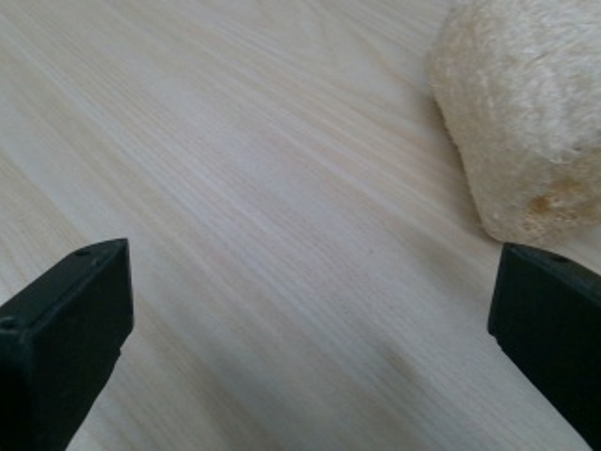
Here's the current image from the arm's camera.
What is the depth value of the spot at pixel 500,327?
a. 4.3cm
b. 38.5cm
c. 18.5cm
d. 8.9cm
d.
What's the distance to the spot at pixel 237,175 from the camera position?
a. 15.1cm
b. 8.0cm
a.
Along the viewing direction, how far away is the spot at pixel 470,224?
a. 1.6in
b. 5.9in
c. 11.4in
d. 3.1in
b.
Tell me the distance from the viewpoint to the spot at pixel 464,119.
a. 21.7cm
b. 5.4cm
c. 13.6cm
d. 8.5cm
c.
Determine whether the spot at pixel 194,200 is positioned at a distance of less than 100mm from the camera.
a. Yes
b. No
b.
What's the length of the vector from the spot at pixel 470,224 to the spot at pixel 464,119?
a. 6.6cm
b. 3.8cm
b.
